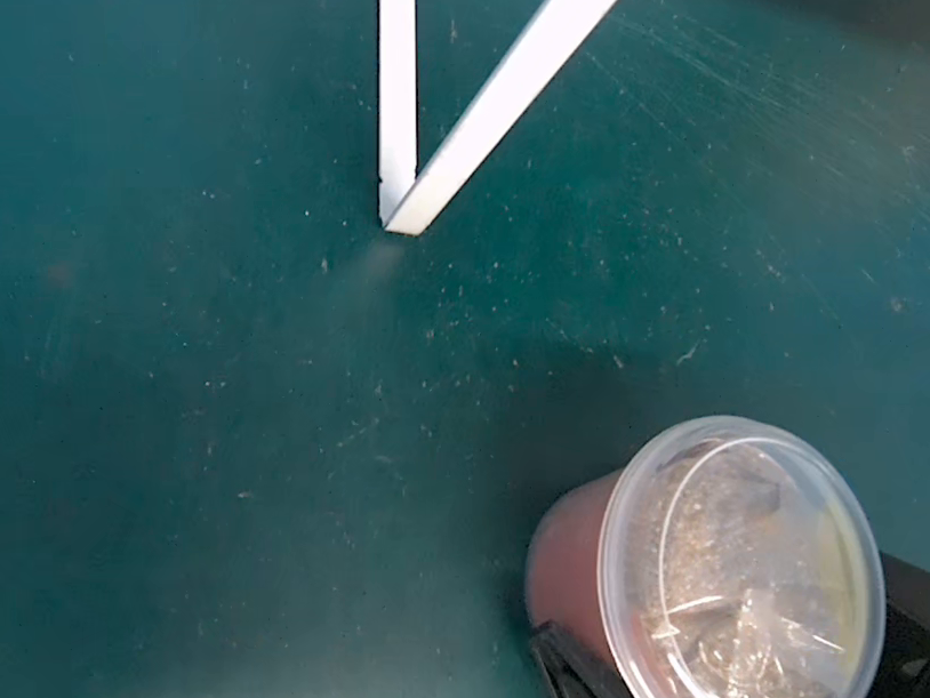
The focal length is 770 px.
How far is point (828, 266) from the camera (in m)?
0.295
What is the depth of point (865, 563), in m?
0.187
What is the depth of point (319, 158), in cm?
22.9
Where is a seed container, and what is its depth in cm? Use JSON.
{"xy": [740, 591], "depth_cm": 18.3}
